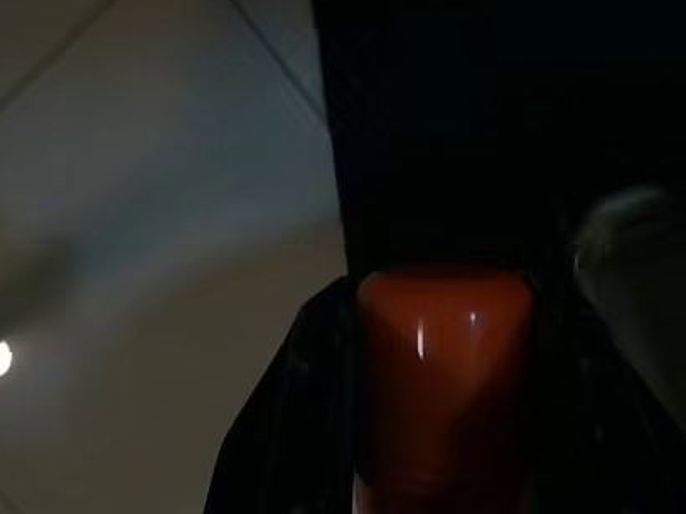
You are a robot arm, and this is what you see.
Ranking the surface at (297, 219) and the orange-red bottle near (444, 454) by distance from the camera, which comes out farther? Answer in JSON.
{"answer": "surface at (297, 219)"}
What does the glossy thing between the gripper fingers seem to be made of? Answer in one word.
plastic
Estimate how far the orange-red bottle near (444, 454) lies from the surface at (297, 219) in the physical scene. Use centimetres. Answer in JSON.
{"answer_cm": 58.5}
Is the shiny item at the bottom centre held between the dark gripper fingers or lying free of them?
held between the fingers
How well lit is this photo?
The photo is very dim, with large areas almost black.
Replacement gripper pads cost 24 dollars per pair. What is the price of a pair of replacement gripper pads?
24 dollars
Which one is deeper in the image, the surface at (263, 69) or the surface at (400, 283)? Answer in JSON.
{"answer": "surface at (263, 69)"}
